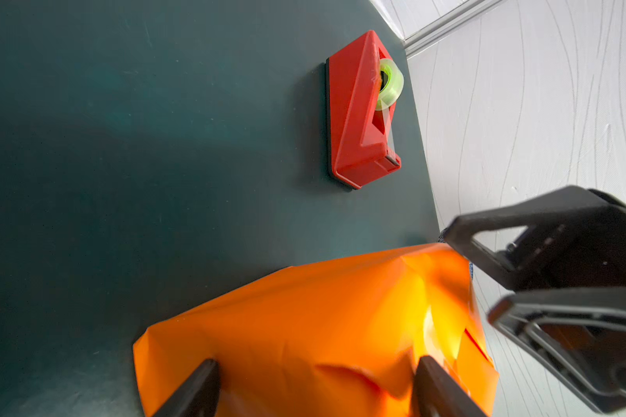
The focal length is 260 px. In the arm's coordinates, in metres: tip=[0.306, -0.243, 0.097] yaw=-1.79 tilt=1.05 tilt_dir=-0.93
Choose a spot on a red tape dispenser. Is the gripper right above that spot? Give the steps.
Red tape dispenser: pixel (364, 77)
Going straight down, the gripper lands at: (310, 379)
Error right in the image ≈ 0.144 m
Error up in the image ≈ 0.248 m
Image right, in the arm's axes = (cos(yaw), sin(yaw)) = (cos(-1.79), sin(-1.79)) = (-0.217, -0.976)
Image up, in the arm's axes = (-sin(yaw), cos(yaw)) = (0.976, -0.217)
Move = error right × image right + error up × image up = 0.144 × (-0.217, -0.976) + 0.248 × (0.976, -0.217) = (0.211, -0.194) m
New position = tip + move = (0.306, -0.243) + (0.211, -0.194) = (0.517, -0.437) m
Length of the move = √(0.211² + (-0.194)²) = 0.287 m
Lined up (within 0.02 m)? 0.287 ≥ 0.02, so no
